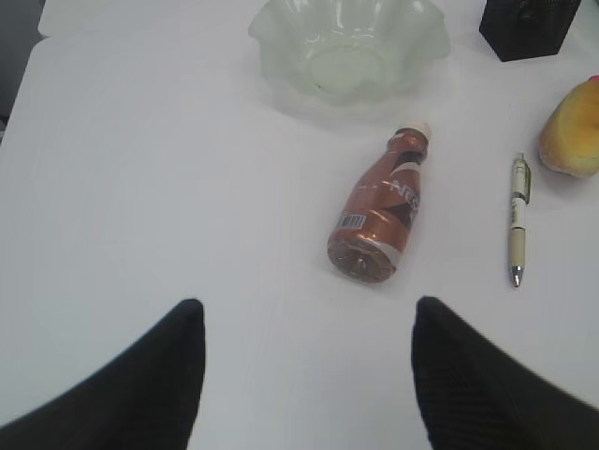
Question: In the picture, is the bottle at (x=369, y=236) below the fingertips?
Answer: no

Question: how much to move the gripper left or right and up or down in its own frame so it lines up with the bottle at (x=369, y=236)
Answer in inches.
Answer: right by 1.9; down by 2.7

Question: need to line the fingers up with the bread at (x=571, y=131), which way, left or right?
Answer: right

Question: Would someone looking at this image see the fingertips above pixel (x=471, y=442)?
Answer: yes

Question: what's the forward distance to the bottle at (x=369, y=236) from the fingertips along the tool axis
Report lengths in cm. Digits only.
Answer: 21.1

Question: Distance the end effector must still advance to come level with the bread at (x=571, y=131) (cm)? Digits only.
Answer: 29.6

